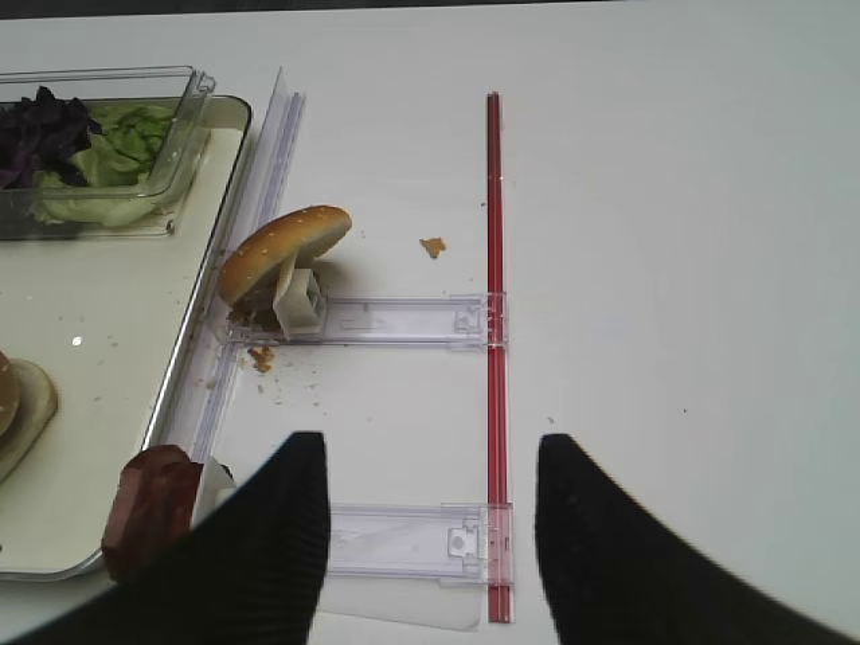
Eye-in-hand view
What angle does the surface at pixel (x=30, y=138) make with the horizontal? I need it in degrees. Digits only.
12
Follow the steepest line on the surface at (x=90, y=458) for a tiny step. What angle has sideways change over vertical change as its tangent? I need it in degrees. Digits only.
89
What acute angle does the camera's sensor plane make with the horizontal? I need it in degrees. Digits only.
35
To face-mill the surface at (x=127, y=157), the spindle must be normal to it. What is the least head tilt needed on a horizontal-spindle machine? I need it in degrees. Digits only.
78
